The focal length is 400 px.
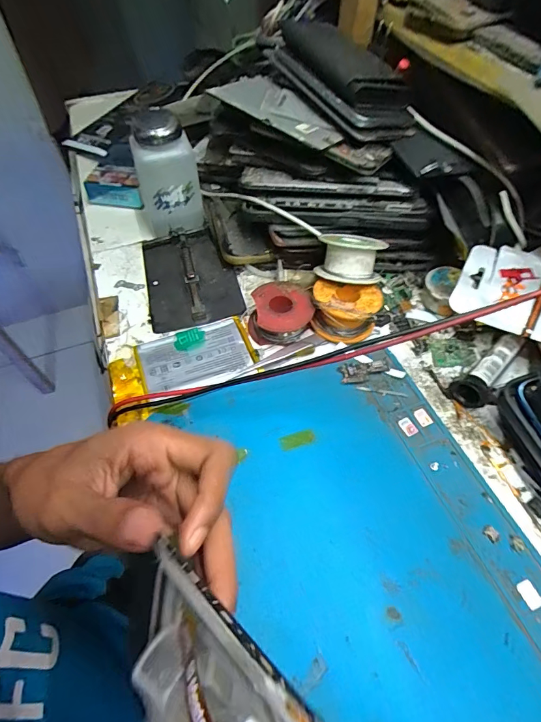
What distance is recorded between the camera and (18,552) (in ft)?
1.474

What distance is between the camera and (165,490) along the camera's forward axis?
0.190m

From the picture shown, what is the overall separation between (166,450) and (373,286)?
0.700 ft

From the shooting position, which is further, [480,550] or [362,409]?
[362,409]

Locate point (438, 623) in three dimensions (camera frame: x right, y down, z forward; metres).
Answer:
(0.089, 0.139, 0.212)

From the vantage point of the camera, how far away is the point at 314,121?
1.128 ft

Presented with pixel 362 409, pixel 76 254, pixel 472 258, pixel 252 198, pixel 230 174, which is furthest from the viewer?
pixel 76 254

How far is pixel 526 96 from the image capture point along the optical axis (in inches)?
10.07

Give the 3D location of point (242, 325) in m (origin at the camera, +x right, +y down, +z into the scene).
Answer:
(-0.024, -0.029, 0.333)

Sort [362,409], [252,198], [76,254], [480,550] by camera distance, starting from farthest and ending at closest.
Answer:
[76,254] → [252,198] → [362,409] → [480,550]

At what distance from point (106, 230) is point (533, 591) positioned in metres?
0.459

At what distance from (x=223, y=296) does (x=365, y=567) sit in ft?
0.776

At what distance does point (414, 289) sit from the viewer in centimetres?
35.5

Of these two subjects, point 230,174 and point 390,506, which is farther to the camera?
point 230,174

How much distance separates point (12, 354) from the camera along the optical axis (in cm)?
146.6

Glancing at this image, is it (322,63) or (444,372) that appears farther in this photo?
(322,63)

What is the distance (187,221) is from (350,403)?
0.240m

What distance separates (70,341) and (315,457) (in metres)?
1.495

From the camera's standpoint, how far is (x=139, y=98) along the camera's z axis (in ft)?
1.850

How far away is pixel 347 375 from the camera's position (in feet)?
0.991

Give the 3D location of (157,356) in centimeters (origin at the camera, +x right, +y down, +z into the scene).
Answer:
(-8.7, -0.3, 30.8)

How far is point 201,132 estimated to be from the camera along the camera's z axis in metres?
0.444

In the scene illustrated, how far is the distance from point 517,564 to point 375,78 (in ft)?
1.186
